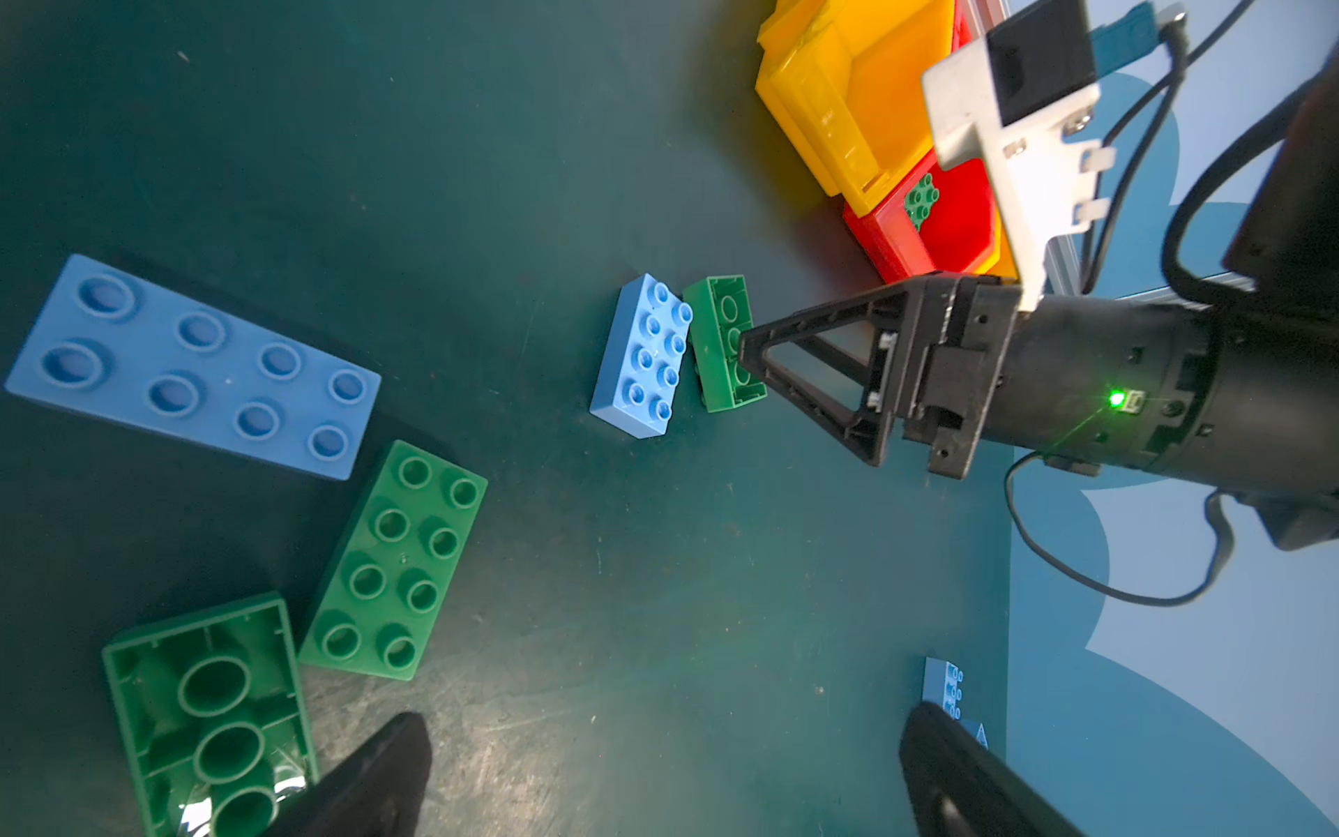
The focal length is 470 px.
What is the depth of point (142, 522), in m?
0.121
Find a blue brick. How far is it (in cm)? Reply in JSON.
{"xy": [132, 356], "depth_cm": 10.8}
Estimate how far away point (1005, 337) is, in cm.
14.8
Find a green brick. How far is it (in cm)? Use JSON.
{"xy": [397, 556], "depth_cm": 14.4}
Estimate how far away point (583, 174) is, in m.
0.216
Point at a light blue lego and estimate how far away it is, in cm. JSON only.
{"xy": [648, 335], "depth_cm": 21.0}
